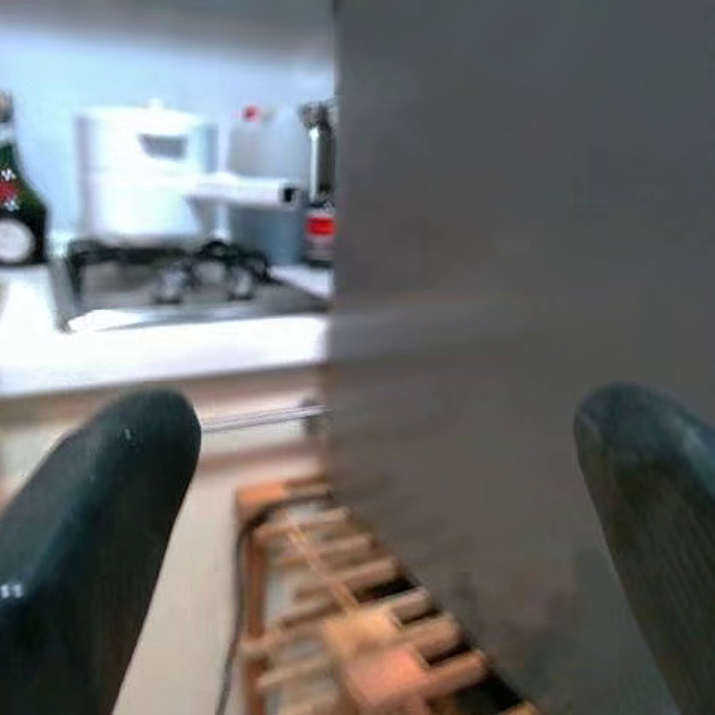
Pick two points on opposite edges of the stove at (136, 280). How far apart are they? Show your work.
True span: about 25.7 cm
Edges: (52, 287), (270, 270)
Span in pixels = sqrt((270 - 52)^2 + (287 - 270)^2) = 219 px
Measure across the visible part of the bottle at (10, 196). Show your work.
True span: about 23.0 cm
Edges: (10, 94), (10, 265)
Span in pixels = 265 - 94 = 171 px
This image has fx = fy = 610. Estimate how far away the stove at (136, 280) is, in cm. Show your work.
Depth = focal length * true span / span in pixels = 610 * 25.7 / 219 = 71.6 cm
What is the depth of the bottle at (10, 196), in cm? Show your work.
Depth = focal length * true span / span in pixels = 610 * 23.0 / 171 = 82.0 cm
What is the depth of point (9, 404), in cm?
49.1
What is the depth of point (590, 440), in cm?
9.7
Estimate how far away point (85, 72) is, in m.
0.896
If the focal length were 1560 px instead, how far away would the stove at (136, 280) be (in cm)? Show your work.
Depth = focal length * true span / span in pixels = 1560 * 25.7 / 219 = 183.1 cm
